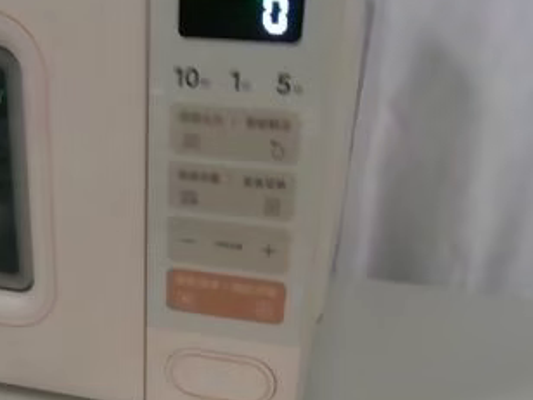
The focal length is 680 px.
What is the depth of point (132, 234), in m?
0.33
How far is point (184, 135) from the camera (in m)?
0.30
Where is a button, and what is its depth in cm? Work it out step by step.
Position in the image: (222, 374)
Edges: (165, 370), (276, 384)
Span in the image = √((276 − 165)² + (384 − 370)²) = 112 px
Real span ≈ 5.7 cm
Distance from the camera = focal length × real span ÷ span in the image = 680 × 5.7 ÷ 112 = 34.6 cm
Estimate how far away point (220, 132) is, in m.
0.30
